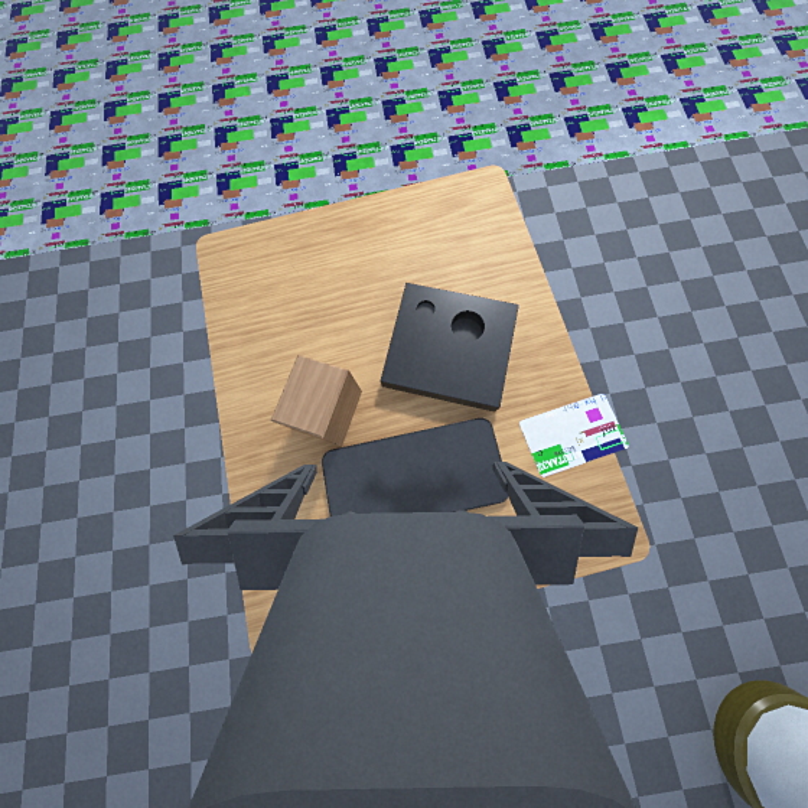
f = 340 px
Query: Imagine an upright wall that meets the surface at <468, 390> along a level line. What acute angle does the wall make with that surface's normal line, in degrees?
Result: 0
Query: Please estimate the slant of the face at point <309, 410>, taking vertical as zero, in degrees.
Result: 90
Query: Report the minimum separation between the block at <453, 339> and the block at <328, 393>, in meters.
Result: 0.02
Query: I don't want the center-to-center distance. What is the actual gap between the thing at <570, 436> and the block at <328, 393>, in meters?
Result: 0.15
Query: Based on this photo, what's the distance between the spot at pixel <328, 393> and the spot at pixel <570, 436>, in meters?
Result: 0.22
